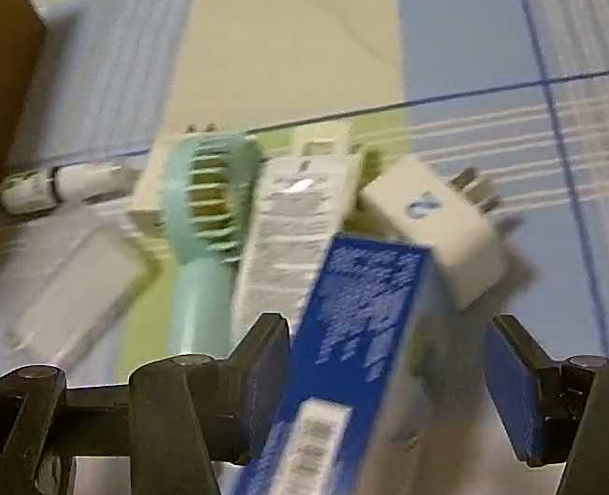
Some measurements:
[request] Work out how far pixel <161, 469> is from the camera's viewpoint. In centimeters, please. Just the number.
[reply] 7.3
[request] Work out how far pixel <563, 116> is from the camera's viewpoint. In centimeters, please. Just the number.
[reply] 33.4
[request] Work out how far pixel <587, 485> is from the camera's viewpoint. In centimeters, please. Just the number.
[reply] 6.6
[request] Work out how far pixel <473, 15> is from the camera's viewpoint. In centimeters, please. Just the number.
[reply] 38.8
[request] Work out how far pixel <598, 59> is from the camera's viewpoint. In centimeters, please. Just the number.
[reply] 34.6
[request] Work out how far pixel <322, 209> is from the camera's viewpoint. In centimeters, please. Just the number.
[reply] 30.4
